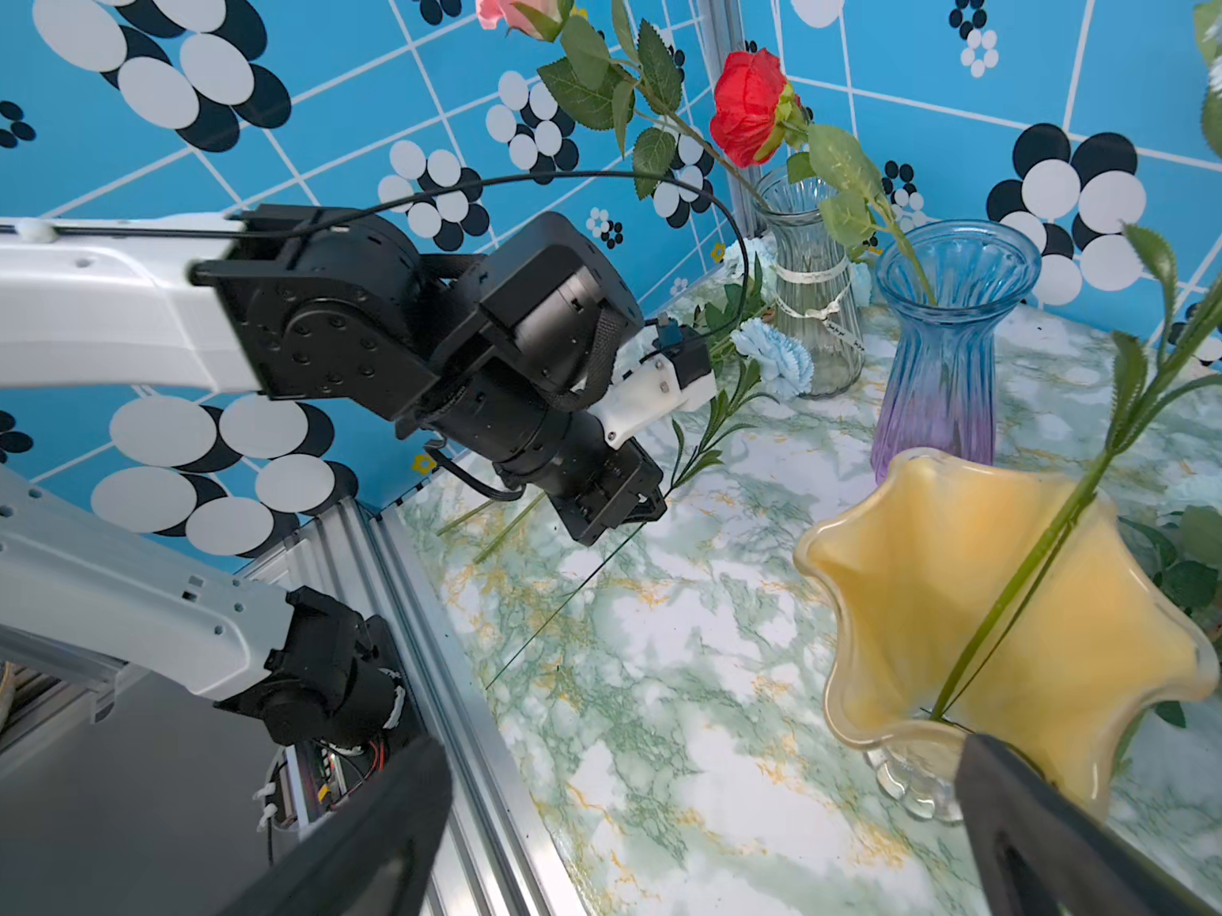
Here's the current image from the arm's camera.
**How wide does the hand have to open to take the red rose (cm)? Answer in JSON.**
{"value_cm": 5.5}

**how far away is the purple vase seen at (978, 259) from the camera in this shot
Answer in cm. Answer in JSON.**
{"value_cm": 36.9}

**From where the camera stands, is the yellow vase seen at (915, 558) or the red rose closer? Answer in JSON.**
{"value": "yellow vase"}

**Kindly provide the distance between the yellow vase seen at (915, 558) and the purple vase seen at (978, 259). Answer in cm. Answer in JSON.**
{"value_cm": 21.9}

